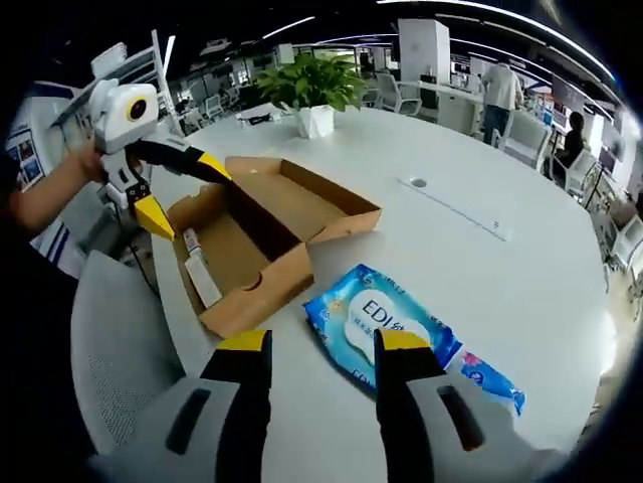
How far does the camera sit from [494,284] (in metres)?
0.260

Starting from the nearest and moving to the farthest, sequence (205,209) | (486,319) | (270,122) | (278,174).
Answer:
(486,319)
(205,209)
(278,174)
(270,122)

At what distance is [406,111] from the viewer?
2319 mm

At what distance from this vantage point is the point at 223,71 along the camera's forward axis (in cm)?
446.8

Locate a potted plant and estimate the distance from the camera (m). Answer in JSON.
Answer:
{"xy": [312, 86], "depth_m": 0.556}

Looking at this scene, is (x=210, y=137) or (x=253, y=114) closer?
(x=210, y=137)

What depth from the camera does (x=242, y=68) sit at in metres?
4.665

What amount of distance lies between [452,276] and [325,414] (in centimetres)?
27.0

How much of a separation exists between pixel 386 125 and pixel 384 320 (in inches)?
32.49

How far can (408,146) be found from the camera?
617mm

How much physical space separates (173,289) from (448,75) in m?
6.217

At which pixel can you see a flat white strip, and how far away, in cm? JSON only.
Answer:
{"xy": [464, 207], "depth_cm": 39.1}

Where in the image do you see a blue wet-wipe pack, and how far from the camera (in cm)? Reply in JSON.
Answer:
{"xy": [385, 323], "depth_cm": 22.4}

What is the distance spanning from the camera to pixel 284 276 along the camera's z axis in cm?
25.2

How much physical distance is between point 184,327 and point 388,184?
50.9 cm

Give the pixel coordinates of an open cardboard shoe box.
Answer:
(263, 233)

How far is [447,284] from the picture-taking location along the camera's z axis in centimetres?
28.0

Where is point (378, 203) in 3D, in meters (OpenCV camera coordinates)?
(0.116, -0.071, 0.426)

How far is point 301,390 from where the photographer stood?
20.7 cm

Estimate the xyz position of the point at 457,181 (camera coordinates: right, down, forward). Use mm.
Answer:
(354, -148, 460)

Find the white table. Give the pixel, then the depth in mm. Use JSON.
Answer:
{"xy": [472, 252], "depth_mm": 311}

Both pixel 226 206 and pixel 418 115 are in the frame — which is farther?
pixel 418 115
